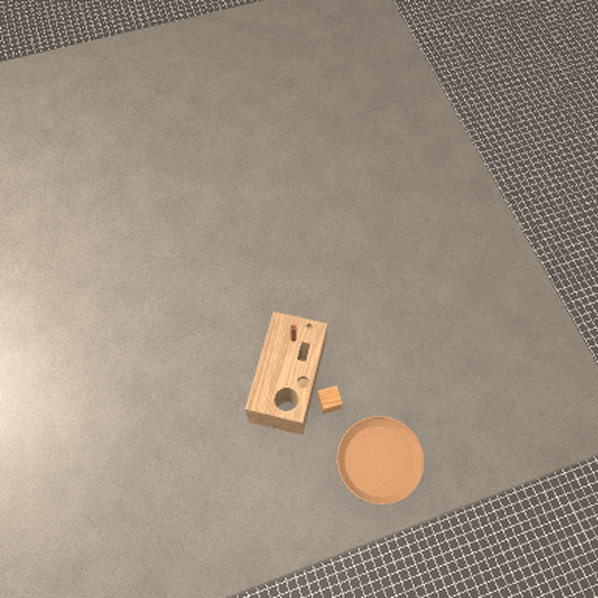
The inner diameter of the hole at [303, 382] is 1.8 centimeters.
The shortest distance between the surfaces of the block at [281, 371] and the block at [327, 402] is 0.8 centimeters.
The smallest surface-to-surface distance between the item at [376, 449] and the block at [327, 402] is 3.5 centimeters.
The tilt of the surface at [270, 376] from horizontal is 0 degrees.
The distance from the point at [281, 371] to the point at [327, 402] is 9.4 centimeters.
